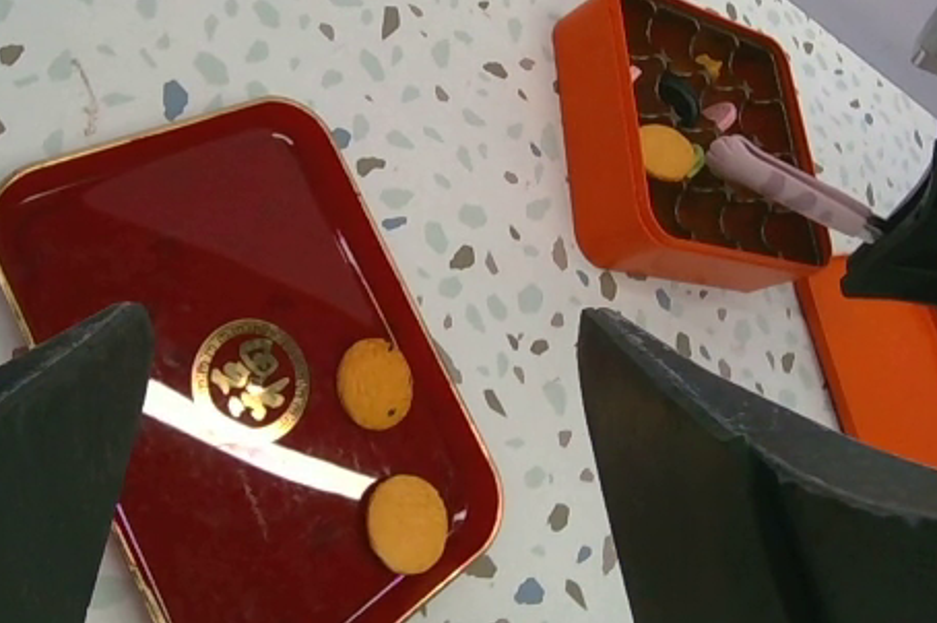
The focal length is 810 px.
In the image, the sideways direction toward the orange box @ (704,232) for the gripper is right.
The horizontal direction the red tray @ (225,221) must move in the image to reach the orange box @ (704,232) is right.
